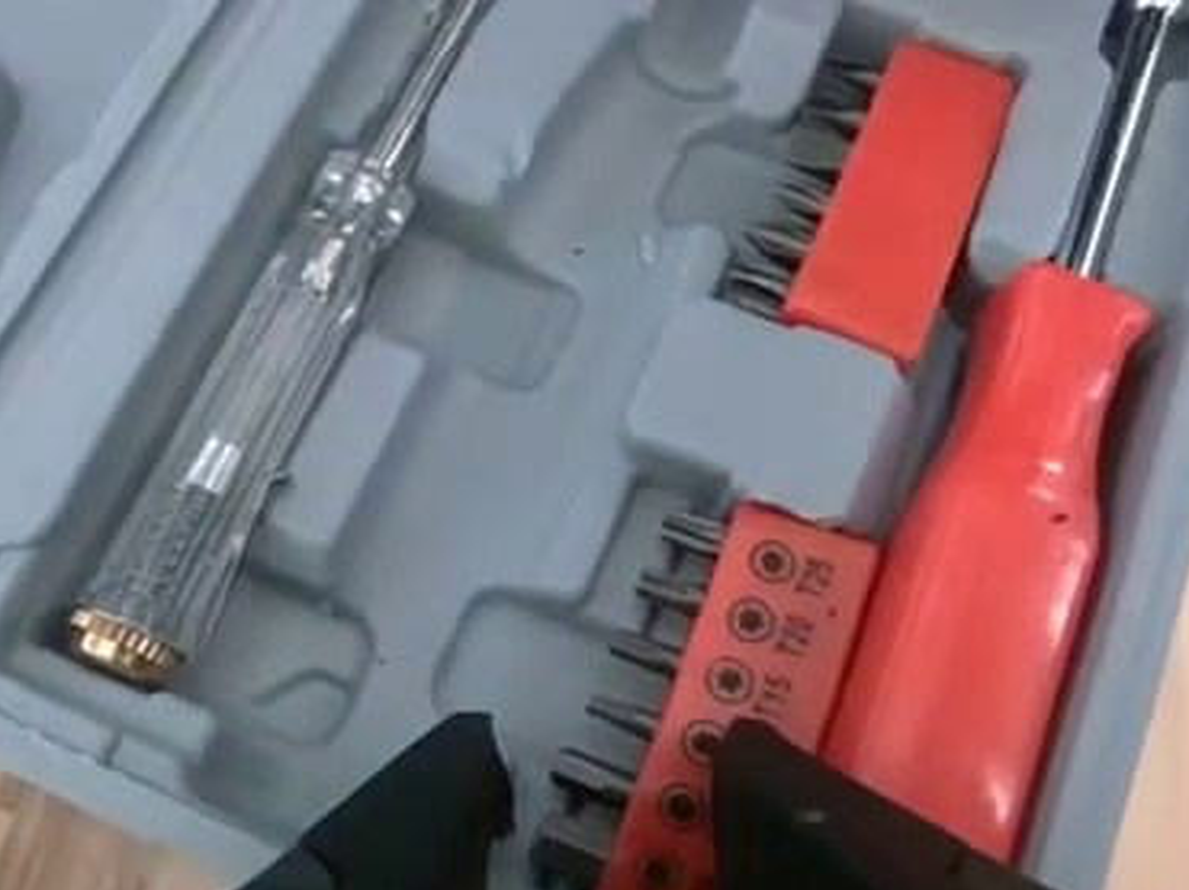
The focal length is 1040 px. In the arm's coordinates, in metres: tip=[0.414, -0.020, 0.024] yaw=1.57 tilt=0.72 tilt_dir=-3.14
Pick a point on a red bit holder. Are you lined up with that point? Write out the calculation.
Red bit holder: pixel (785, 618)
Spot straight below the gripper: (611, 771)
Offset right in the image ~ 0.019 m
Offset up in the image ~ 0.015 m
Image right, in the arm's axes = (cos(yaw), sin(yaw)) = (cos(1.57), sin(1.57)) = (0.001, 1.000)
Image up, in the arm's axes = (-sin(yaw), cos(yaw)) = (-1.000, 0.001)
Move = offset right * image right + offset up * image up = 0.019 * (0.001, 1.000) + 0.015 * (-1.000, 0.001) = (-0.015, 0.019) m
Target = tip + move = (0.414, -0.020) + (-0.015, 0.019) = (0.399, -0.001) m
Length of the move = sqrt((-0.015)**2 + 0.019**2) = 0.024 m
Lined up (within 0.02 m)? 0.024 >= 0.02, so no
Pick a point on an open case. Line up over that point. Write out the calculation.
Open case: pixel (441, 419)
Spot straight below the gripper: (611, 771)
Offset right in the image ~ -0.019 m
Offset up in the image ~ 0.045 m
Image right, in the arm's axes = (cos(yaw), sin(yaw)) = (cos(1.57), sin(1.57)) = (0.001, 1.000)
Image up, in the arm's axes = (-sin(yaw), cos(yaw)) = (-1.000, 0.001)
Move = offset right * image right + offset up * image up = -0.019 * (0.001, 1.000) + 0.045 * (-1.000, 0.001) = (-0.045, -0.019) m
Target = tip + move = (0.414, -0.020) + (-0.045, -0.019) = (0.369, -0.039) m
Length of the move = sqrt((-0.045)**2 + (-0.019)**2) = 0.049 m
Already lined up (within 0.02 m)? 0.049 >= 0.02, so no
